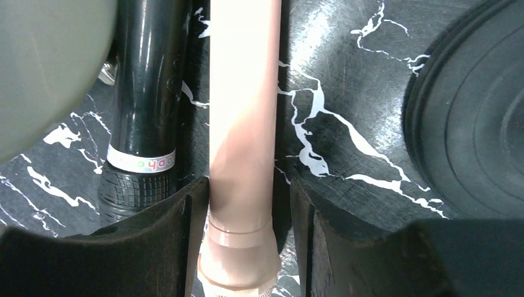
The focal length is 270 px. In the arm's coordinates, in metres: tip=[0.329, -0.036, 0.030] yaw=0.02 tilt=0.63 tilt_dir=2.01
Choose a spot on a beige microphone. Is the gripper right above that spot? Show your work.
Beige microphone: pixel (242, 123)
Spot straight below the gripper: (248, 182)
Offset right in the image ≈ 0.001 m
Offset up in the image ≈ 0.035 m
Image right, in the arm's axes = (cos(yaw), sin(yaw)) = (cos(0.02), sin(0.02)) = (1.000, 0.020)
Image up, in the arm's axes = (-sin(yaw), cos(yaw)) = (-0.020, 1.000)
Move = offset right * image right + offset up * image up = 0.001 * (1.000, 0.020) + 0.035 * (-0.020, 1.000) = (0.000, 0.035) m
Target = tip + move = (0.329, -0.036) + (0.000, 0.035) = (0.329, -0.001) m
Distance to move = sqrt(0.000^2 + 0.035^2) = 0.035 m
Lined up (within 0.02 m)? 0.035 >= 0.02, so no
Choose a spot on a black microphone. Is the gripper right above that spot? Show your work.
Black microphone: pixel (145, 93)
Spot straight below the gripper: (248, 182)
Offset right in the image ≈ -0.049 m
Offset up in the image ≈ 0.049 m
Image right, in the arm's axes = (cos(yaw), sin(yaw)) = (cos(0.02), sin(0.02)) = (1.000, 0.020)
Image up, in the arm's axes = (-sin(yaw), cos(yaw)) = (-0.020, 1.000)
Move = offset right * image right + offset up * image up = -0.049 * (1.000, 0.020) + 0.049 * (-0.020, 1.000) = (-0.050, 0.048) m
Target = tip + move = (0.329, -0.036) + (-0.050, 0.048) = (0.279, 0.012) m
Distance to move = sqrt((-0.050)^2 + 0.048^2) = 0.069 m
Lined up (within 0.02 m)? 0.069 >= 0.02, so no
